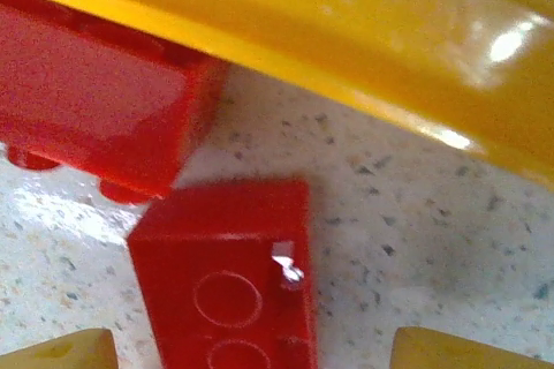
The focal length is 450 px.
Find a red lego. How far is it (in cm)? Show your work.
Location: (219, 251)
Edge pixels: (152, 326), (313, 315)
Size in the image = √((313 - 152)² + (326 - 315)²) = 161 px
Real size ≈ 3.0 cm
Distance from the camera = focal length · real size / size in the image = 450 · 3.0 / 161 = 8.4 cm
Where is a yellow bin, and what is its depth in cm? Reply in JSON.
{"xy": [453, 19], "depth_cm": 4.3}
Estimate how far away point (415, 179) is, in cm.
9.1
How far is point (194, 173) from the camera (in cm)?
9.8
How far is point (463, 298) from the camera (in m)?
0.101
